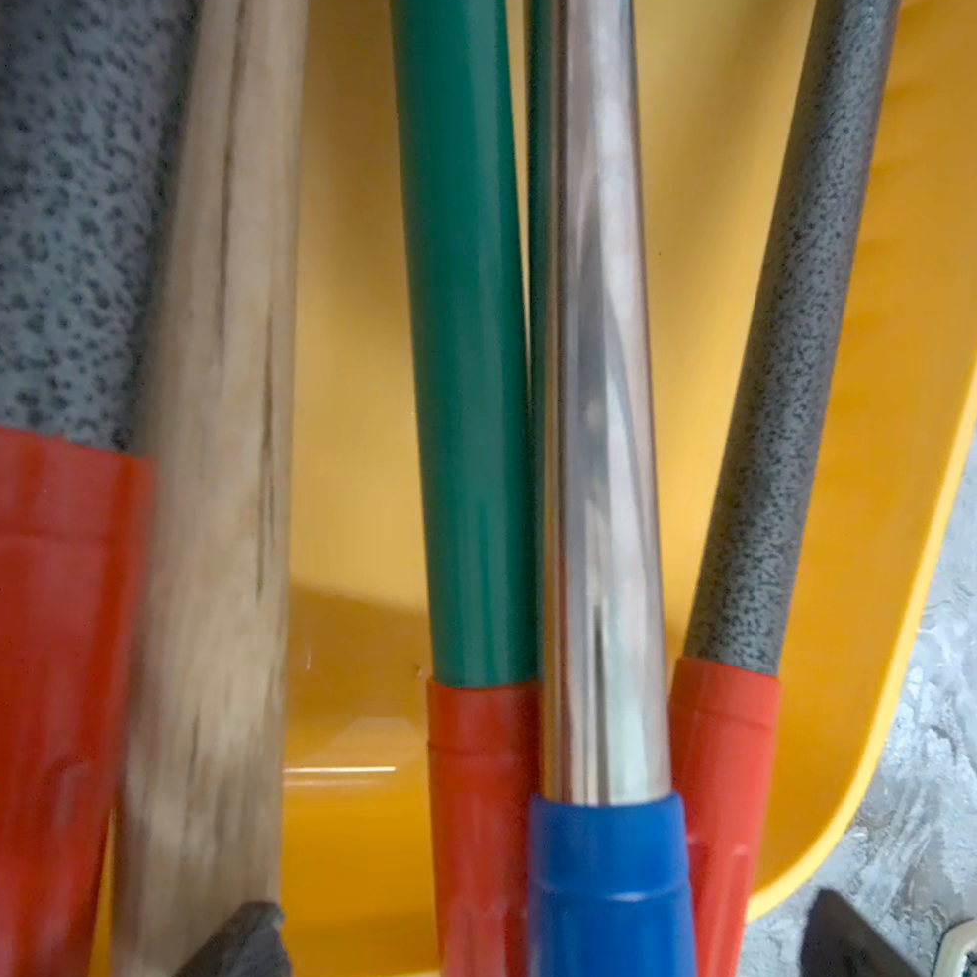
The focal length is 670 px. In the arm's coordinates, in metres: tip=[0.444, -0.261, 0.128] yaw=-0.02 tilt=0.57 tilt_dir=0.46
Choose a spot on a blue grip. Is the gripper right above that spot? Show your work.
Blue grip: pixel (613, 937)
Going straight down, the gripper lands at: (481, 842)
Gap right in the image ~ 0.011 m
Gap up in the image ~ -0.005 m
Image right, in the arm's axes = (cos(yaw), sin(yaw)) = (cos(-0.02), sin(-0.02)) = (1.000, -0.020)
Image up, in the arm's axes = (-sin(yaw), cos(yaw)) = (0.020, 1.000)
Move = gap right * image right + gap up * image up = 0.011 * (1.000, -0.020) + (-0.005) * (0.020, 1.000) = (0.011, -0.005) m
Goal = tip + move = (0.444, -0.261) + (0.011, -0.005) = (0.455, -0.266) m
Distance to move = sqrt(0.011**2 + (-0.005)**2) = 0.012 m
Lined up (within 0.02 m)? 0.012 < 0.02, so yes
